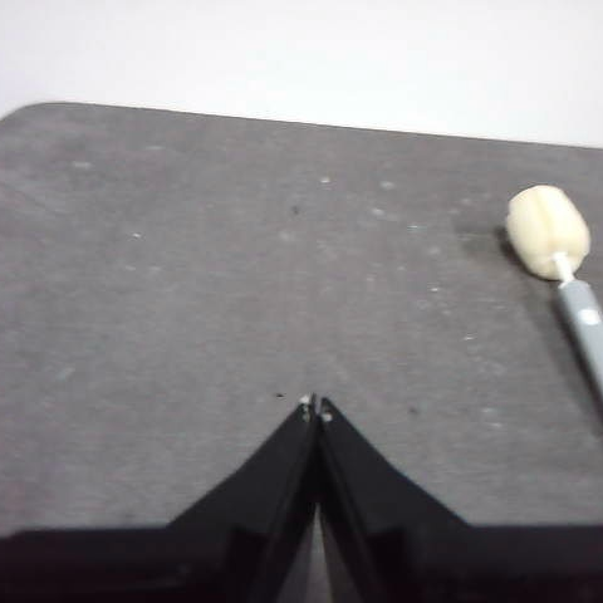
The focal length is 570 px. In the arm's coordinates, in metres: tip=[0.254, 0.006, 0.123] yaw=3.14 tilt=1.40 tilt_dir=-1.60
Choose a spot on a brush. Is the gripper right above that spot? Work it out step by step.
Brush: pixel (594, 346)
Where the gripper would land: below the image
Gap right in the image ≈ 0.180 m
Gap up in the image ≈ 0.183 m
Image right, in the arm's axes = (cos(yaw), sin(yaw)) = (cos(3.14), sin(3.14)) = (-1.000, 0.002)
Image up, in the arm's axes = (-sin(yaw), cos(yaw)) = (-0.002, -1.000)
Move = gap right * image right + gap up * image up = 0.180 * (-1.000, 0.002) + 0.183 * (-0.002, -1.000) = (-0.180, -0.183) m
Target = tip + move = (0.254, 0.006) + (-0.180, -0.183) = (0.074, -0.177) m
Distance to move = sqrt((-0.180)^2 + (-0.183)^2) = 0.257 m
Lined up (within 0.02 m)? 0.257 >= 0.02, so no
